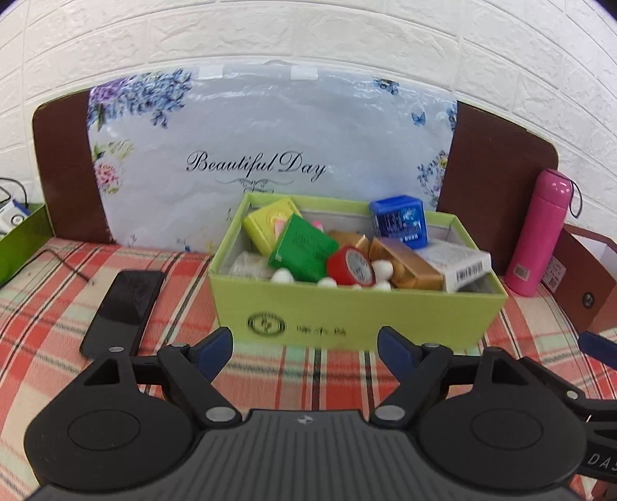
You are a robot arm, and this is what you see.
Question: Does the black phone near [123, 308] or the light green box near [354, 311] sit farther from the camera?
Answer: The black phone is deeper.

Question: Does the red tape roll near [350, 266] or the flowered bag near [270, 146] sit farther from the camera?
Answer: The flowered bag is deeper.

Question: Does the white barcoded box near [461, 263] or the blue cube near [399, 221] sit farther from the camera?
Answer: The blue cube is deeper.

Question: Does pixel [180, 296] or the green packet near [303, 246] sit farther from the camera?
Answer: Pixel [180, 296] is deeper.

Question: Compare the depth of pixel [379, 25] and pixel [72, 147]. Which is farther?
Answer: Pixel [72, 147] is the farther one.

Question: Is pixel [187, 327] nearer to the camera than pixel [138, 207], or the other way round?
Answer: The nearer one is pixel [187, 327].

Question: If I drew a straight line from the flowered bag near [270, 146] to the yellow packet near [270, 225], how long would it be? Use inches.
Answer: It's about 3.8 inches.

